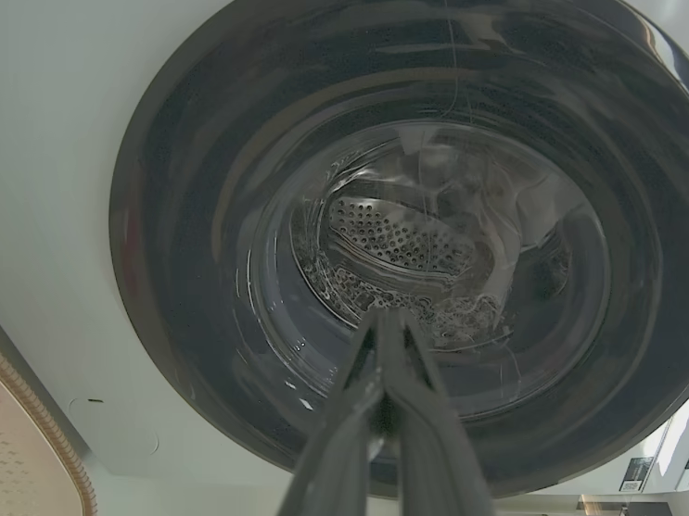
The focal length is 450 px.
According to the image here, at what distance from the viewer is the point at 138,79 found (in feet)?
1.082

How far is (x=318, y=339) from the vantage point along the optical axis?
0.449 m

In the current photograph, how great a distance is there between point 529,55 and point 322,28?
0.125 metres

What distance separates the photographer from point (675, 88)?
26.4cm

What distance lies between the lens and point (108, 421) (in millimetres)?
522

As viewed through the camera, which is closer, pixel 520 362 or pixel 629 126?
pixel 629 126

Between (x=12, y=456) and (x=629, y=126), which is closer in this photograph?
(x=629, y=126)

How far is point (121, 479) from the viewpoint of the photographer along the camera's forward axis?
1.946 ft

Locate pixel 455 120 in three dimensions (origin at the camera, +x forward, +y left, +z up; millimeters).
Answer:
(316, -77, 94)

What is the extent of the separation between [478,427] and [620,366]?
6.10 inches

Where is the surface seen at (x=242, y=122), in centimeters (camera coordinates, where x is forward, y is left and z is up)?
(30.7, 6.5, 8.6)

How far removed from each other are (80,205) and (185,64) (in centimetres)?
15.5

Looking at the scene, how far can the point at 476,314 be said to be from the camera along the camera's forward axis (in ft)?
1.335

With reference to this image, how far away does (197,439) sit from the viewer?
508mm

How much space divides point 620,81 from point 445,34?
0.110m

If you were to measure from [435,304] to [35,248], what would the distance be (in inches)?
14.19

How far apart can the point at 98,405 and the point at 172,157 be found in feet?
1.115

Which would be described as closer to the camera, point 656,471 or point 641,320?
point 641,320

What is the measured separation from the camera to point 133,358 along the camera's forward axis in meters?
0.462

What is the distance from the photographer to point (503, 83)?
0.937ft

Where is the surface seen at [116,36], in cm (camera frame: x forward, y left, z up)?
(32.0, 14.9, 14.5)
